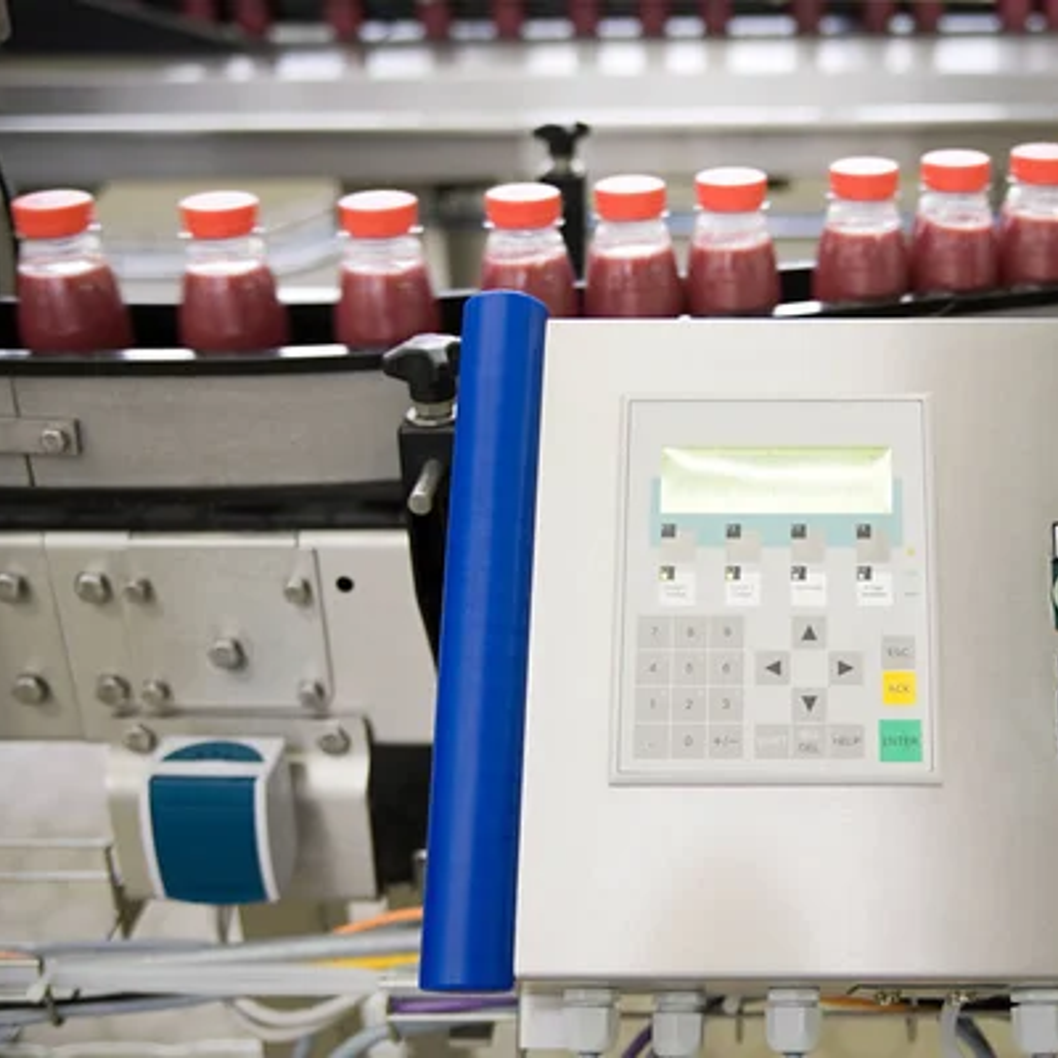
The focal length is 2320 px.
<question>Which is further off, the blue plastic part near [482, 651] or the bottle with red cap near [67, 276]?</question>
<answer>the bottle with red cap</answer>
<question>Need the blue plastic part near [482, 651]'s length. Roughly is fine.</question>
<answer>roughly 0.3 m</answer>
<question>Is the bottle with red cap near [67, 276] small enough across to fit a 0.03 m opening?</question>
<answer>no</answer>
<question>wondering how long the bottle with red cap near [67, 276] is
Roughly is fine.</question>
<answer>roughly 0.1 m</answer>
